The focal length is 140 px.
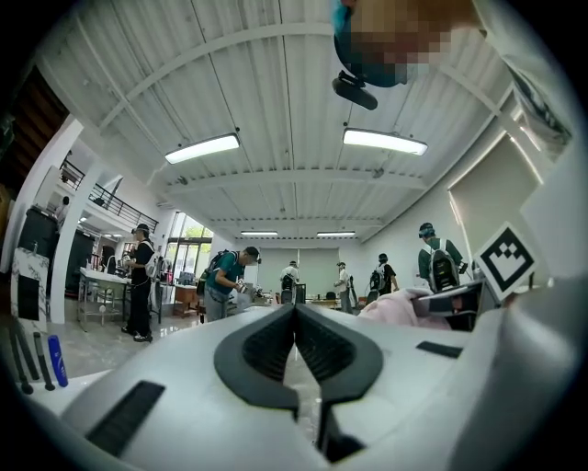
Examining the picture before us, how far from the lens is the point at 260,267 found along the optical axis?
5353 millimetres

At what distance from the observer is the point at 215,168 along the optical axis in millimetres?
2212

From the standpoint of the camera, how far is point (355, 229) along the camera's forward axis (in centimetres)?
451.0

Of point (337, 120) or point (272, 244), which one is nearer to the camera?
point (337, 120)

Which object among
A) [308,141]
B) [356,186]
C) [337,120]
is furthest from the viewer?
[356,186]

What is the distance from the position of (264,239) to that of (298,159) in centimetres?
377.4

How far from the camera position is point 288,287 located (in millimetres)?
3604

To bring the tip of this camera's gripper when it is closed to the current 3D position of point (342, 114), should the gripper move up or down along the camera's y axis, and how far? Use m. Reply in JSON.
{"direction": "up", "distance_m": 1.524}

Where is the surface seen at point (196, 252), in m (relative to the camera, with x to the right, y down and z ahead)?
(-4.238, 0.774, 5.387)

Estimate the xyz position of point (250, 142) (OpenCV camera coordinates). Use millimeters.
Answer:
(-610, -1350, 1753)

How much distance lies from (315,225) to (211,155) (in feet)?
10.329

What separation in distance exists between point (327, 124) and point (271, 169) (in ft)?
3.893

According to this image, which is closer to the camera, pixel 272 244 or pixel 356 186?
pixel 356 186

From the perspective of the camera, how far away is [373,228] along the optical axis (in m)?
4.336

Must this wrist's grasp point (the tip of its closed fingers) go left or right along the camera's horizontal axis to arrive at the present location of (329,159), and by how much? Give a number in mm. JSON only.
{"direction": "right", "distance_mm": 588}

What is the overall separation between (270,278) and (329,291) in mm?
2338

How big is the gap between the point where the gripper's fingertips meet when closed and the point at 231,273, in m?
1.827

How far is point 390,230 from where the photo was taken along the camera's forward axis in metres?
3.747

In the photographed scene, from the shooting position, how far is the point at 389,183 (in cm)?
213.2

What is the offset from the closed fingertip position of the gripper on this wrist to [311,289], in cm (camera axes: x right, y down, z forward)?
(74.4, 204.8, 501.8)

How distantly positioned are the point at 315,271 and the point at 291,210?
2.810m

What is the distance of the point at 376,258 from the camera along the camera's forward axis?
4.435 meters

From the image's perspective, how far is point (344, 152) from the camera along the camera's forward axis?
1.875m

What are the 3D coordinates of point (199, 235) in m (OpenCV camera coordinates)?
(-4.072, 0.003, 5.459)

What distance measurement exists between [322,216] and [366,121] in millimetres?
2784

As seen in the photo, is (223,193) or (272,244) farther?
(272,244)

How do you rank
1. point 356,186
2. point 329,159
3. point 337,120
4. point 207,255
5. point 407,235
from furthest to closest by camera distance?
point 207,255 > point 407,235 > point 356,186 > point 329,159 > point 337,120
